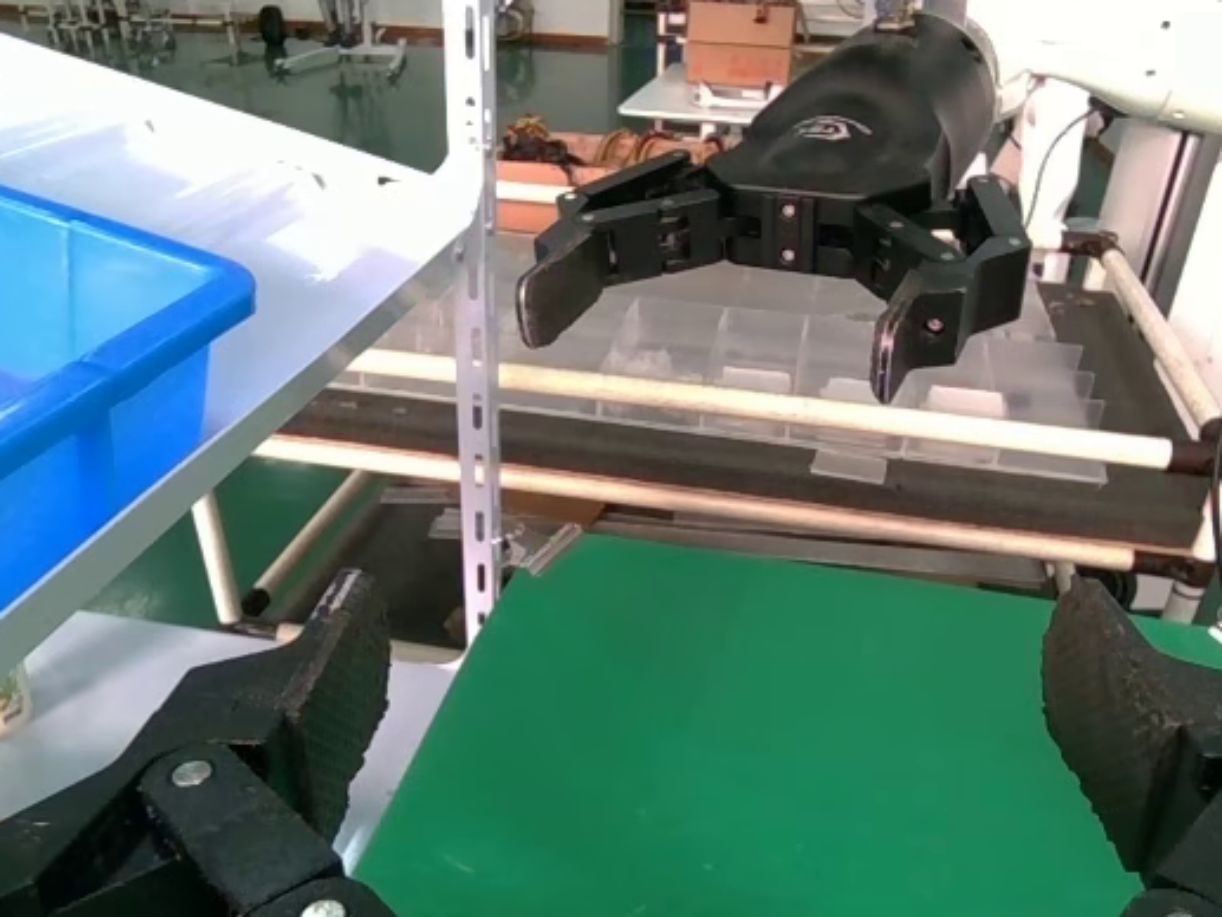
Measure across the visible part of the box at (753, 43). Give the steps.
Actual size ≈ 28.2 cm
Edge pixels: (686, 40), (792, 45)
Size in the image = √((792 - 686)² + (45 - 40)²) = 106 px
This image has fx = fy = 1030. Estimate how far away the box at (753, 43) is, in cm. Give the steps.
Depth = focal length × actual size / size in the image = 1030 × 28.2 / 106 = 274.0 cm
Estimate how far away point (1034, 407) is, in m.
1.004
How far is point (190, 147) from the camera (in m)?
0.574
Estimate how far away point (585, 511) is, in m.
1.067
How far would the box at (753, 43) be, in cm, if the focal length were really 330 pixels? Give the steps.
Depth = focal length × actual size / size in the image = 330 × 28.2 / 106 = 87.8 cm
